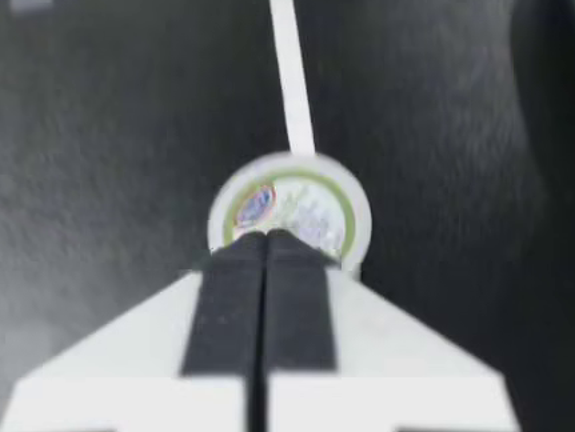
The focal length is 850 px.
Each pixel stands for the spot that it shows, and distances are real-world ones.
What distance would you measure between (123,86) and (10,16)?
0.065 meters

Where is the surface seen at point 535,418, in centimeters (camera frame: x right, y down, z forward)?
(7.5, 6.1, 25.7)

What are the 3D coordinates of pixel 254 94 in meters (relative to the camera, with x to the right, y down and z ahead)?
(-0.013, -0.046, 0.322)

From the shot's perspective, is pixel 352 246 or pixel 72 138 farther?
pixel 72 138

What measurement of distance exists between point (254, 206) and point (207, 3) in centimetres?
11.4

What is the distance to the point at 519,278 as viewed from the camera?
0.278m

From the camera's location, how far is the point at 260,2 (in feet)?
1.116

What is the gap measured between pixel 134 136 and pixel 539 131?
14.7 centimetres

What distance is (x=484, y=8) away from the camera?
1.074 ft

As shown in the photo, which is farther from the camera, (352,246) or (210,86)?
(210,86)

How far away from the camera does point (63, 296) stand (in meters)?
0.295

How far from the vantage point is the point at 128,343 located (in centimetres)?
8.1

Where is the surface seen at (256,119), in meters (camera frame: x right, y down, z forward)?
(-0.011, -0.036, 0.317)

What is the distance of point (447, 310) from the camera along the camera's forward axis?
0.276 meters

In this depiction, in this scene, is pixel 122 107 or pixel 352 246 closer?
pixel 352 246

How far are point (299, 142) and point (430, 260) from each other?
0.213 feet

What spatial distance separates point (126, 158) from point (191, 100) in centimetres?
3.3

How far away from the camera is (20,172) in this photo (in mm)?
320

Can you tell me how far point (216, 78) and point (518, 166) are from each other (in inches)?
4.58

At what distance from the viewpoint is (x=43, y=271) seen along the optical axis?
0.300m

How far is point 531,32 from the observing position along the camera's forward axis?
1.051ft
